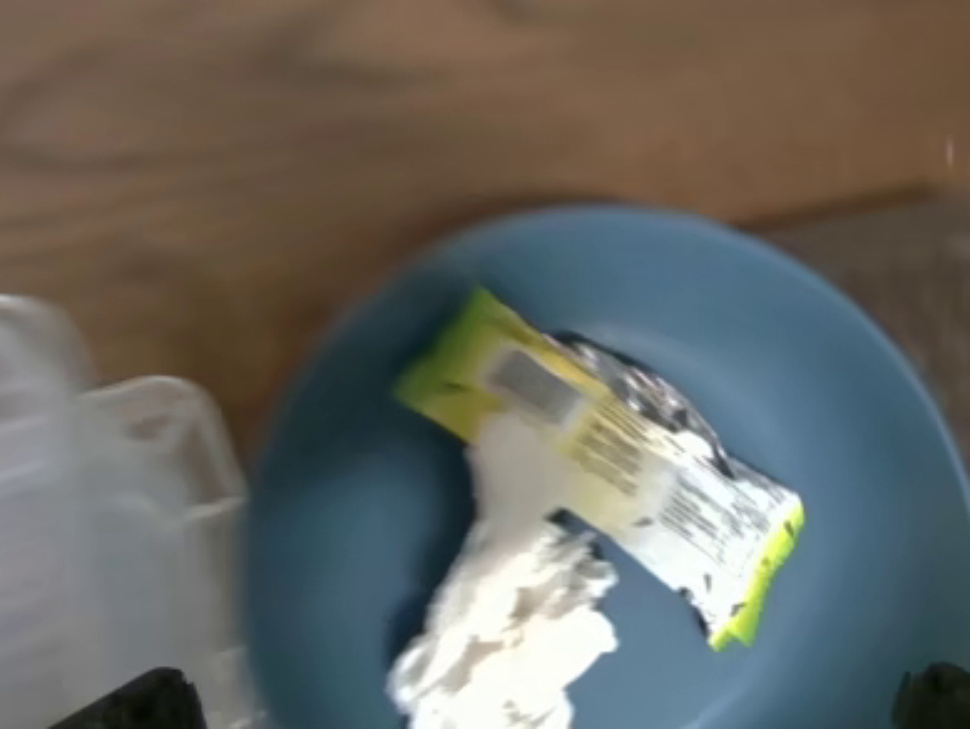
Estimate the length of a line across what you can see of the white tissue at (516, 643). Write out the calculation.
True size ≈ 6.0 cm
Edges: (408, 646), (614, 641)
Apparent size = √((614 - 408)² + (646 - 641)²) = 206 px
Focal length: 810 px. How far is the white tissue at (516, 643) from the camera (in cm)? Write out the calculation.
Distance from the camera = focal length · true size / apparent size = 810 · 6.0 / 206 = 23.6 cm
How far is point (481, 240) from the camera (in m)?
0.246
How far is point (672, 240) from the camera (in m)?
0.251
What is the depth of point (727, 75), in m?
0.320
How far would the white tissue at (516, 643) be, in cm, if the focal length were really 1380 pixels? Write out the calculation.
Distance from the camera = focal length · true size / apparent size = 1380 · 6.0 / 206 = 40.2 cm
